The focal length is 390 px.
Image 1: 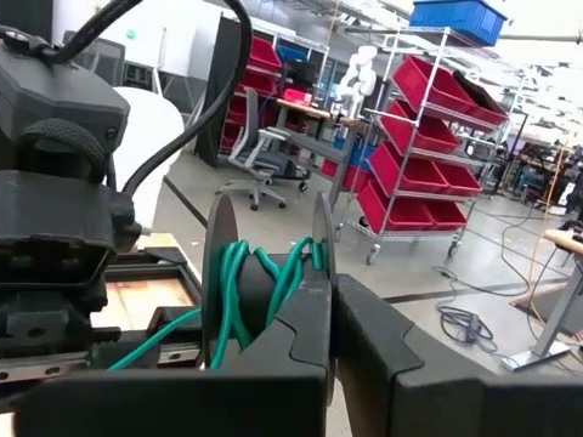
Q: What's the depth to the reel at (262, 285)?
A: Approx. 12 cm
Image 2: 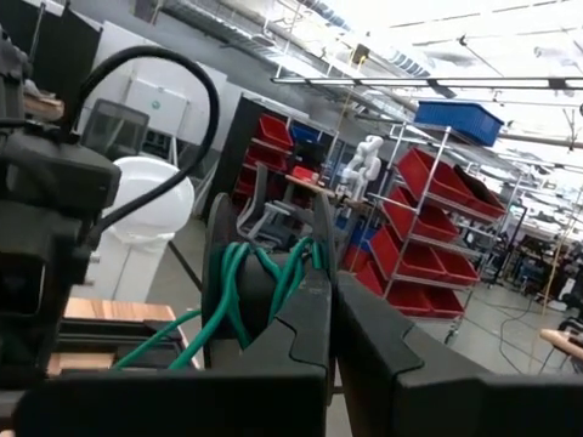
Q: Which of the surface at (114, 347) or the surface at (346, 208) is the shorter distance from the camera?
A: The surface at (114, 347)
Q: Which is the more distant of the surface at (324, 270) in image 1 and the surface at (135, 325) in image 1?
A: The surface at (135, 325) in image 1
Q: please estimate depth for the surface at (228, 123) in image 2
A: Approx. 502 cm
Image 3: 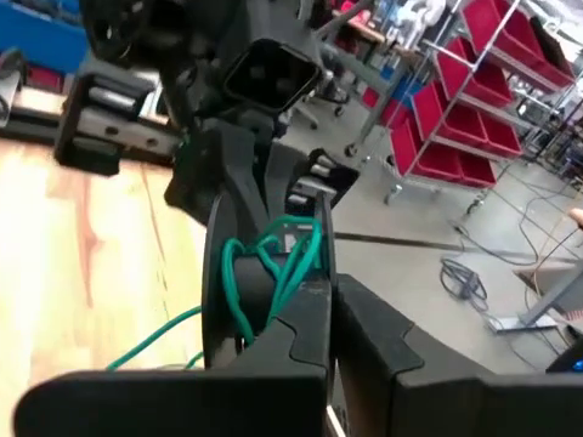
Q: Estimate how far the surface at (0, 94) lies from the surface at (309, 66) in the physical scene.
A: Approx. 55 cm
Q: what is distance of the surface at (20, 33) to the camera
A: Approx. 156 cm
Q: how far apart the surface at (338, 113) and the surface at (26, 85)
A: Approx. 391 cm
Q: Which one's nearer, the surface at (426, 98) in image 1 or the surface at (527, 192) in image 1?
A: The surface at (426, 98) in image 1
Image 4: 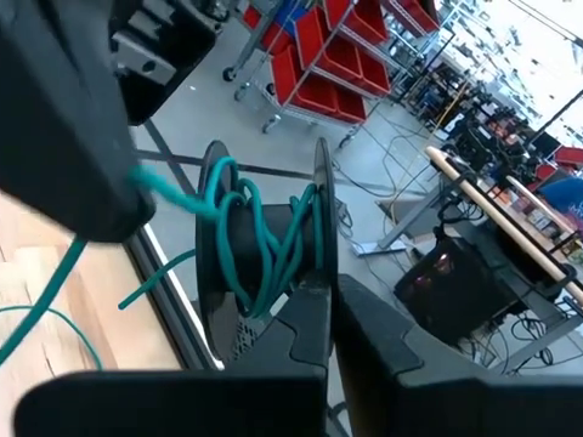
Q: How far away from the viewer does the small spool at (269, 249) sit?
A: Approx. 11 cm
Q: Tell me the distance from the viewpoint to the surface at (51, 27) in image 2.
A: Approx. 336 cm
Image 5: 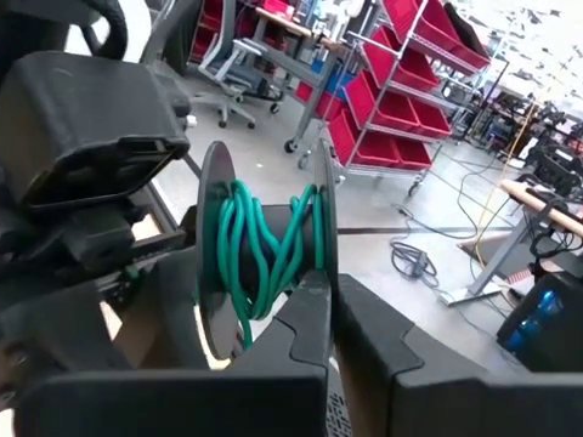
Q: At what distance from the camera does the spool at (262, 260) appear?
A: Approx. 12 cm
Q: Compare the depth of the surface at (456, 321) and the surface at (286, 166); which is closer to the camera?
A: The surface at (456, 321)
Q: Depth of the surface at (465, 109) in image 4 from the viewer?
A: Approx. 467 cm
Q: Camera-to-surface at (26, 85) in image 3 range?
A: Approx. 67 cm
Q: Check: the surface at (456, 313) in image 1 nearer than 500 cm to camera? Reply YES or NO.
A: YES
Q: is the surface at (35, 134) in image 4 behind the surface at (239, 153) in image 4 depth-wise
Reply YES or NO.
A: NO
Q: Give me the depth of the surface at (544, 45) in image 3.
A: Approx. 284 cm
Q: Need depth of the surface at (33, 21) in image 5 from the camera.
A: Approx. 15 cm
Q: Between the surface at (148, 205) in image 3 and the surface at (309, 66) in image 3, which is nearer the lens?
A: The surface at (309, 66) in image 3
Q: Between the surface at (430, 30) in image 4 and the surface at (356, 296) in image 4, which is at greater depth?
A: The surface at (430, 30) in image 4
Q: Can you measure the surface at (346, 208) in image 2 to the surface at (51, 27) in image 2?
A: Approx. 301 cm
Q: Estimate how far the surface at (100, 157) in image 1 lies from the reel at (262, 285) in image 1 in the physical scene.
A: Approx. 13 cm
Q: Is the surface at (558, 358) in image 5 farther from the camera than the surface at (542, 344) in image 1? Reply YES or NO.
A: NO
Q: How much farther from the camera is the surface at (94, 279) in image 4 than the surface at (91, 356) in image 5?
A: 24 cm
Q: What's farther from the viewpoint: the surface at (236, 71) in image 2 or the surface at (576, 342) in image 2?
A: The surface at (236, 71) in image 2
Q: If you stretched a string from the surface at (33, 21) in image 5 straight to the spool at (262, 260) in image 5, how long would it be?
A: Approx. 13 cm
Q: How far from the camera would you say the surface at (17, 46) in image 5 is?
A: Approx. 15 cm
